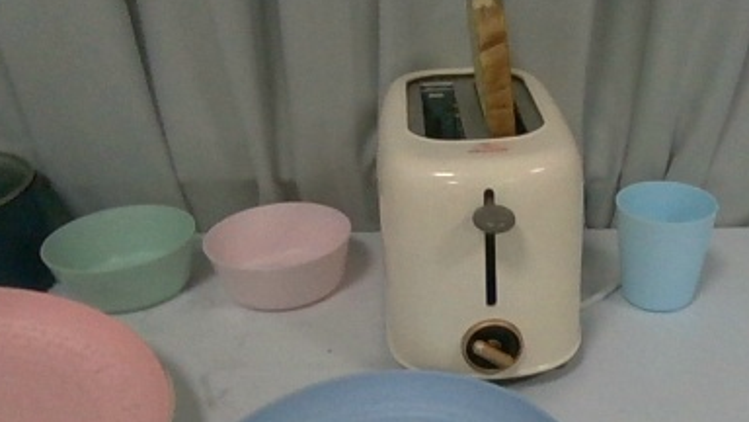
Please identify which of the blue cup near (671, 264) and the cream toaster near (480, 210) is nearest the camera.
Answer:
cream toaster
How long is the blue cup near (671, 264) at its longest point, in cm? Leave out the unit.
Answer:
10.5
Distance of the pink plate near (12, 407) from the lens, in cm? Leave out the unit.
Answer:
52.0
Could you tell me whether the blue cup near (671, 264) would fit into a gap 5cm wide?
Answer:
no
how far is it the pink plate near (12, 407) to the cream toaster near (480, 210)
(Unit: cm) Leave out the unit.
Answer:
34.6
